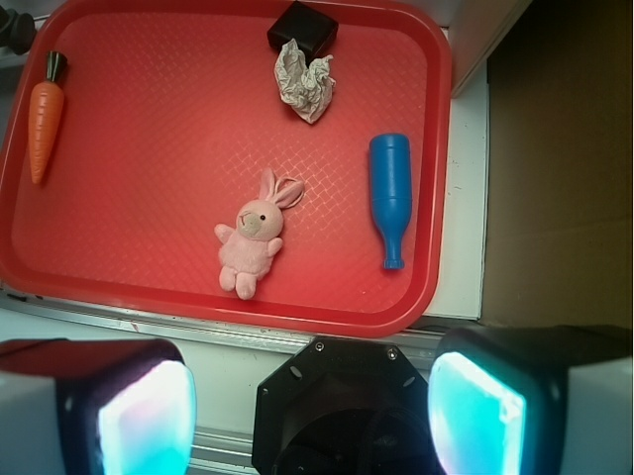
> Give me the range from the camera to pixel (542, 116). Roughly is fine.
214 mm.
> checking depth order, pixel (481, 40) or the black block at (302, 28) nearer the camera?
Pixel (481, 40).
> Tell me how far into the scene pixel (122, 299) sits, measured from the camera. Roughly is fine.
273 mm.
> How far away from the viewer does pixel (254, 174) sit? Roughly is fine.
288 mm.
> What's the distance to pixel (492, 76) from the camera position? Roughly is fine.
285 mm.
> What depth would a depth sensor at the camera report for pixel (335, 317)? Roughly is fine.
271 mm.
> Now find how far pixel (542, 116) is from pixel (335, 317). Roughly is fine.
213 mm.
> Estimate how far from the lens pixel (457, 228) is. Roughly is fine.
282 mm.
